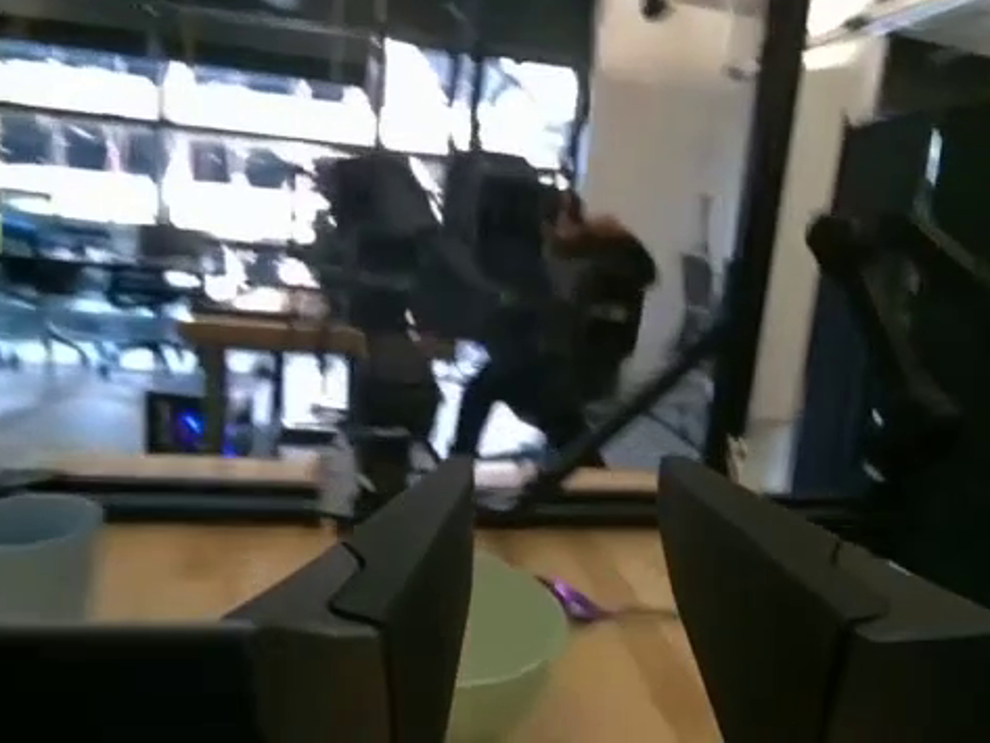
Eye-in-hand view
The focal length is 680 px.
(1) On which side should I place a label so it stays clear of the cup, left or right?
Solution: right
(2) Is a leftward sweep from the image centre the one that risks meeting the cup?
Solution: yes
